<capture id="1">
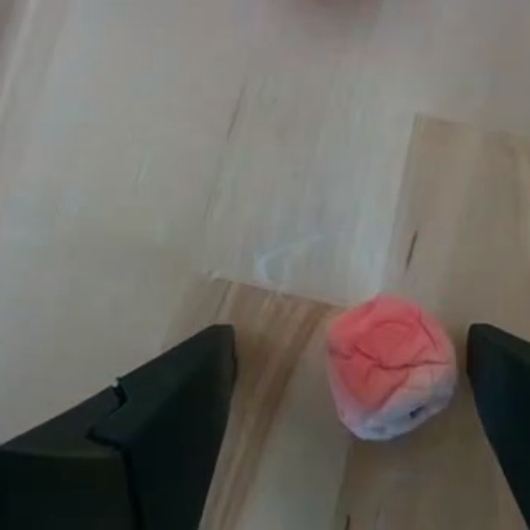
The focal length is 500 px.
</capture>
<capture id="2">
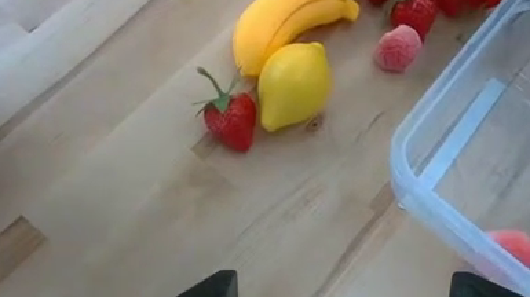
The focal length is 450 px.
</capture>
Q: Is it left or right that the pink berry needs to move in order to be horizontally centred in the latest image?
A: Left
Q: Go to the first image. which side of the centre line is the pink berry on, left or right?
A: Right
